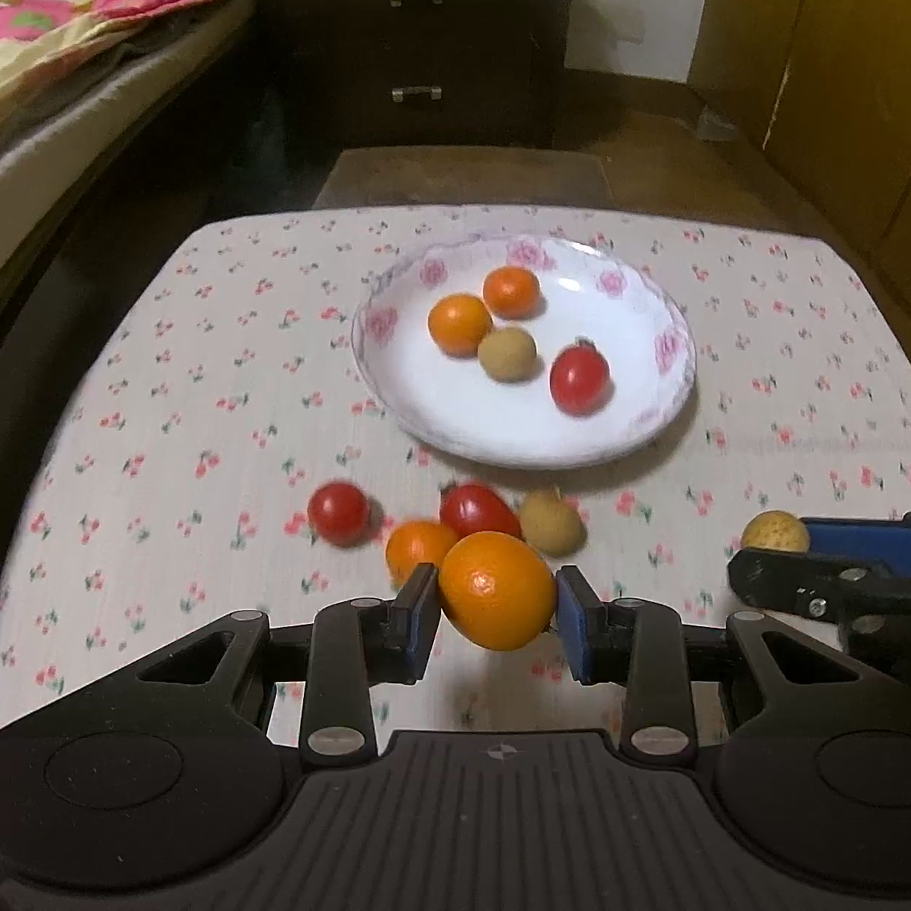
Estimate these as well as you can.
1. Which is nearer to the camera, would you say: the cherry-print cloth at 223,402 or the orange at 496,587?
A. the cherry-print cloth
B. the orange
B
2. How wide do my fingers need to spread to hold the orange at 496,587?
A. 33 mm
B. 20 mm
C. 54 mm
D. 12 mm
A
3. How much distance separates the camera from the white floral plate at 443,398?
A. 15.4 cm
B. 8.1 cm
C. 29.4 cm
C
